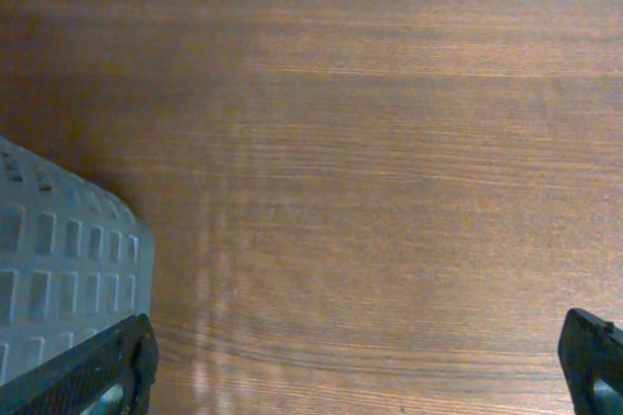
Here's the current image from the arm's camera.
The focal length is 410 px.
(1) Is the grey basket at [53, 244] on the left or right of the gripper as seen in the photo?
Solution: It's left for the grey basket at [53, 244].
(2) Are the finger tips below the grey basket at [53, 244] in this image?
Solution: Yes.
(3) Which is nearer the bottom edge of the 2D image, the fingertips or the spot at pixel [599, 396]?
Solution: The spot at pixel [599, 396] is nearer the bottom of the 2D image than the fingertips.
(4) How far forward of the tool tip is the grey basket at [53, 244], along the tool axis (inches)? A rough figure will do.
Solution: About 5 in, forward only.
